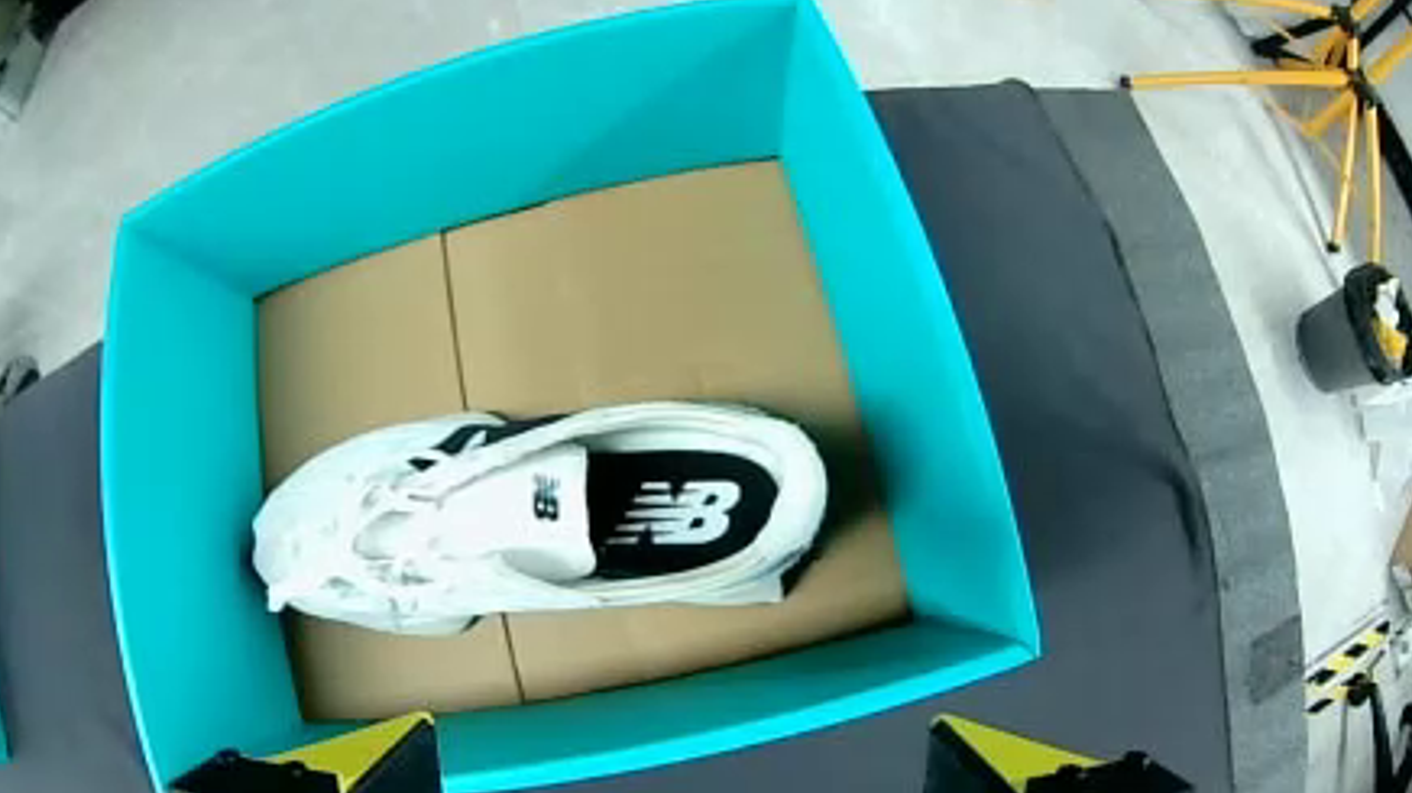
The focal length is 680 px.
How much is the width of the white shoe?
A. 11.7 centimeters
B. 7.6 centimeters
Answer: B
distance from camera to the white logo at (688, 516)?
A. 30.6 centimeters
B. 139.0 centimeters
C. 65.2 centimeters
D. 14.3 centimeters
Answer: A
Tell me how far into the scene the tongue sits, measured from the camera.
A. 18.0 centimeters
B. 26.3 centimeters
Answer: B
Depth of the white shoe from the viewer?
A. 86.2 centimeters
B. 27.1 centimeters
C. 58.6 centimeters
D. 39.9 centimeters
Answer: B
